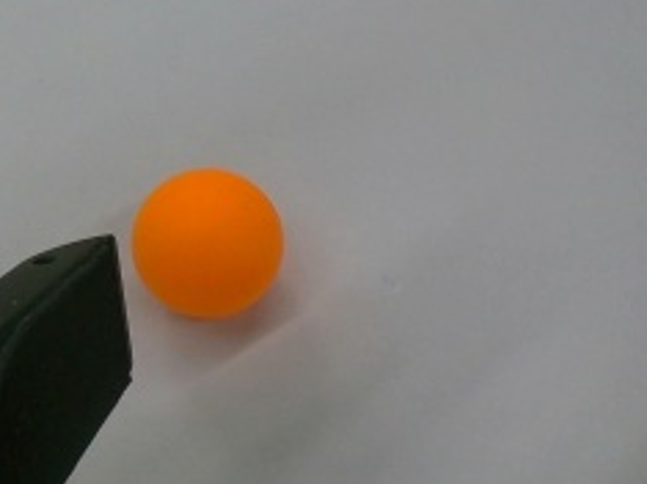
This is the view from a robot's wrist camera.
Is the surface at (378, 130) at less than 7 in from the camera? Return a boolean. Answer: False
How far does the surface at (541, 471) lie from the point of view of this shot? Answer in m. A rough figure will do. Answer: ~0.16 m.
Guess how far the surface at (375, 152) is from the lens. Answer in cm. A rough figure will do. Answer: ~21 cm.
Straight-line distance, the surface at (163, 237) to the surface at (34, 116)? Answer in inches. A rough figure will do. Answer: ~4 in.
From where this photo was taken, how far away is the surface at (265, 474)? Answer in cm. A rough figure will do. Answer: ~16 cm.
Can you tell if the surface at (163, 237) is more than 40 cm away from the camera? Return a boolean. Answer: False
